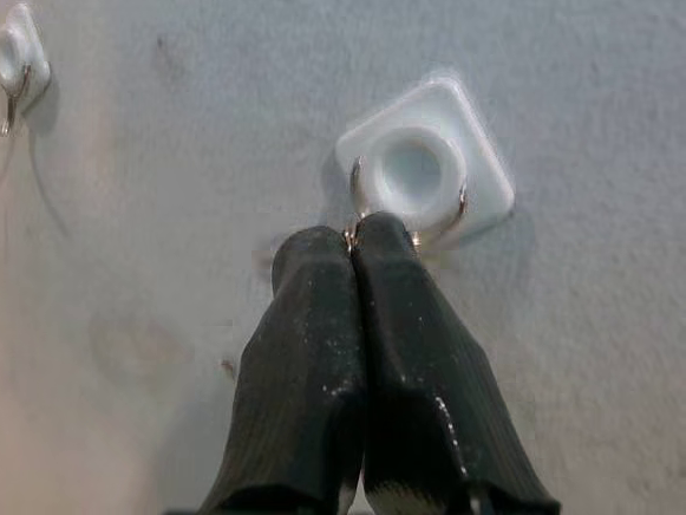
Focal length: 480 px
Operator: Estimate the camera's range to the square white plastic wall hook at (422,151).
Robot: 0.126 m, roughly.
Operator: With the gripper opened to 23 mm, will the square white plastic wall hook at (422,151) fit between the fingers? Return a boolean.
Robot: false
